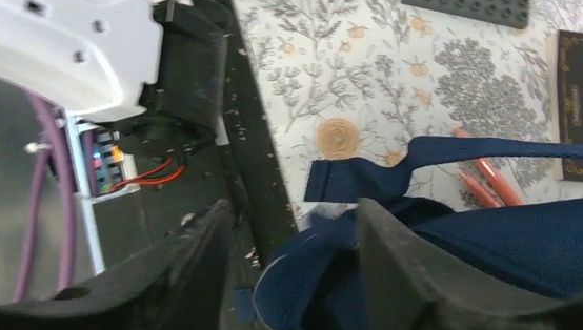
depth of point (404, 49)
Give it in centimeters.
roughly 42.9 cm

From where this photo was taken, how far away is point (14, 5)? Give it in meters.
roughly 0.184 m

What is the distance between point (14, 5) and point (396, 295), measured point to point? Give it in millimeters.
roughly 187 mm

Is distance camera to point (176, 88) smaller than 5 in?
no

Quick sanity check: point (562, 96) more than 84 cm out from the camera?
no

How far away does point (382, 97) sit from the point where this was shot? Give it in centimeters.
roughly 41.8 cm

